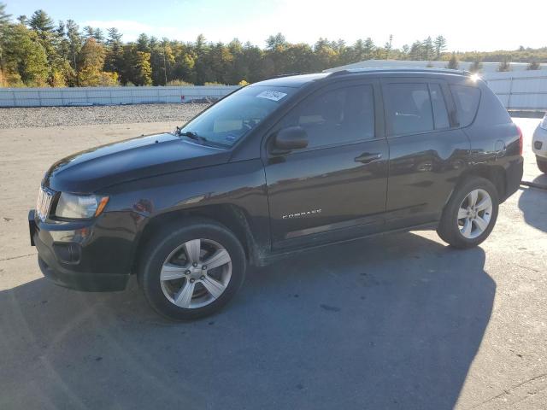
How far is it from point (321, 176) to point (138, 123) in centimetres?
1805

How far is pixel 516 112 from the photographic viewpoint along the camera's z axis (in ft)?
82.5

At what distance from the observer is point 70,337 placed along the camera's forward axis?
3.33 m

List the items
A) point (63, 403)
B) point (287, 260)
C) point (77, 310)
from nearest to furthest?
1. point (63, 403)
2. point (77, 310)
3. point (287, 260)

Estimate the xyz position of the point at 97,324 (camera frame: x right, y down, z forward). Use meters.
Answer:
(-1.38, 0.93, 3.52)

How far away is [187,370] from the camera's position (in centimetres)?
295

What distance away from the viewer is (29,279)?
4.29 metres

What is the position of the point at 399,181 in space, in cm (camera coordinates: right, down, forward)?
(120, -22, 432)

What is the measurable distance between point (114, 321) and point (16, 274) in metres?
1.50

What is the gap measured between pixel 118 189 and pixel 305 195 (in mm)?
1509

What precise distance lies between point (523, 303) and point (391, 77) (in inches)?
93.4

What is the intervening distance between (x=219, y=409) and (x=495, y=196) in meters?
3.94

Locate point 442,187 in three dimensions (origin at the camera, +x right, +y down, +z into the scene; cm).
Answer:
(172, -18, 462)

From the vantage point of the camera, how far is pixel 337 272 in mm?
4469

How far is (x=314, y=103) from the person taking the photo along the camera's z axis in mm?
3984

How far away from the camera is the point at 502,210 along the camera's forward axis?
6.60m

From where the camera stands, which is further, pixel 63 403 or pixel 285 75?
pixel 285 75

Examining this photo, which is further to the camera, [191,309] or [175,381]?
[191,309]

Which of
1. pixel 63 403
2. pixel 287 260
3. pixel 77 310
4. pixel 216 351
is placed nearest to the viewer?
pixel 63 403

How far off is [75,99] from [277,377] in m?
37.6

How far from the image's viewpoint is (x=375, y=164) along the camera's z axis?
13.6 ft

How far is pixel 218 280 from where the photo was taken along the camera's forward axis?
12.0 feet

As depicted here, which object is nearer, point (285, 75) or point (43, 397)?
point (43, 397)
